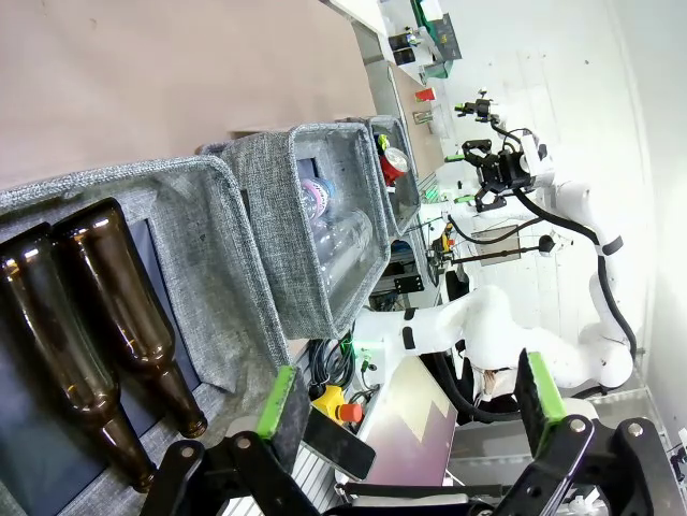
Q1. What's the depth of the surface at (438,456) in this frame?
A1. 1.09 m

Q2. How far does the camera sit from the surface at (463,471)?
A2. 3.09 m

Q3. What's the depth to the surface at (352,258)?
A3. 0.60 m

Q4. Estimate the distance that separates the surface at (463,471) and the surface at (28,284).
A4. 3.70 m

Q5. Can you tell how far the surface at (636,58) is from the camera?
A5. 2.39 m

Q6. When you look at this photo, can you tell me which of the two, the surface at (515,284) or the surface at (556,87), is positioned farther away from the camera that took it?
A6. the surface at (515,284)

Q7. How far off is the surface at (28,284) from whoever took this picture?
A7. 0.16 m

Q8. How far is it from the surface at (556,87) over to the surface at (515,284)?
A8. 1.85 m

